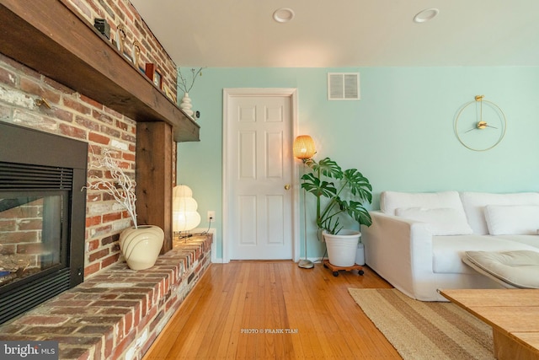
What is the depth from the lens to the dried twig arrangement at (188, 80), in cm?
257.4
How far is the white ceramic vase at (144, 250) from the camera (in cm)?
136.2
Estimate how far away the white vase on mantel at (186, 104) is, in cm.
238.7
